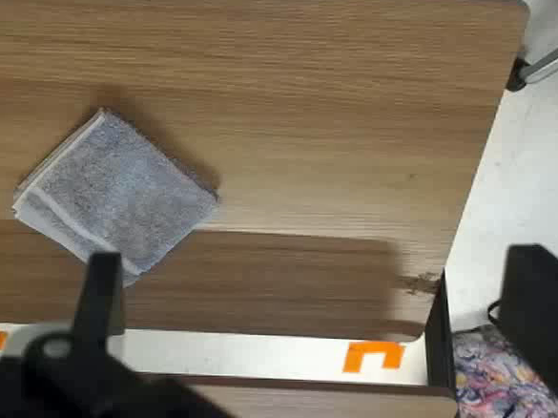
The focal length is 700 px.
1. The towel: how wide?
(A) 16.6 cm
(B) 45.5 cm
(C) 10.0 cm
(D) 27.5 cm
A
2. Can you tell how far the table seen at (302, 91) is from the camera?
(A) 34.0 cm
(B) 69.3 cm
(C) 48.6 cm
B
3. Depth of the towel from the viewer?
(A) 126.5 cm
(B) 72.5 cm
B
4. What is the direct line distance between the table and the towel seen at (125, 187)?
(A) 11.6 cm
(B) 20.5 cm
B
